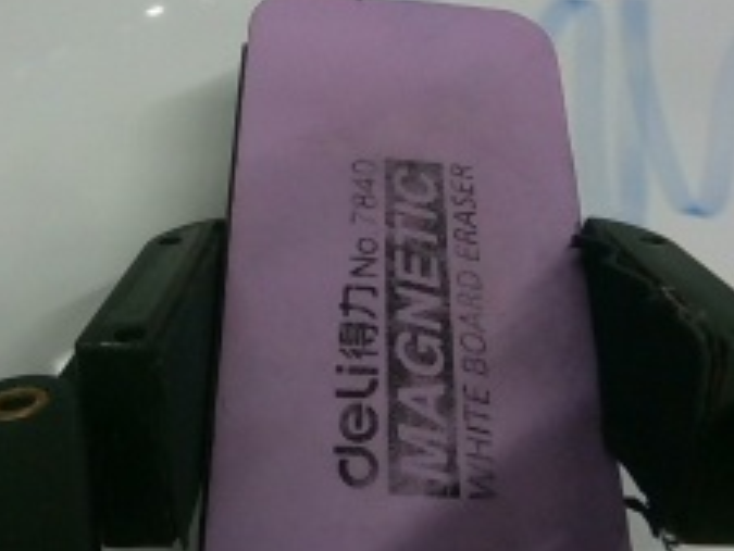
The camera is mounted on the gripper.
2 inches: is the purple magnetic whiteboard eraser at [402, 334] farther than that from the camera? yep
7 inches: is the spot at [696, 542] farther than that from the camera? nope
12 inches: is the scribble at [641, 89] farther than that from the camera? nope
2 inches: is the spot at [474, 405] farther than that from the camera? yep
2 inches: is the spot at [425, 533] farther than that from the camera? yep
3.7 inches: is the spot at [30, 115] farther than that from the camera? yep
